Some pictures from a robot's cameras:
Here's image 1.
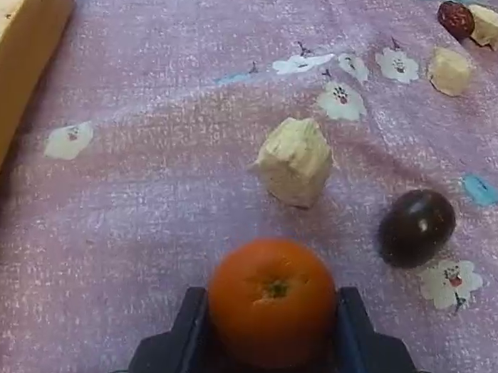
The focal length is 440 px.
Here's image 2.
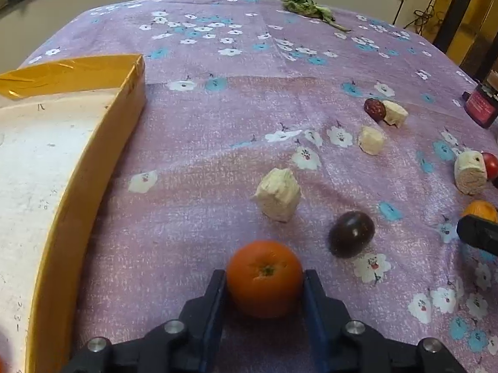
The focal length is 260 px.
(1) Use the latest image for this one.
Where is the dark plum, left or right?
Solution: right
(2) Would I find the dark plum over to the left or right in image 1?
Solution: right
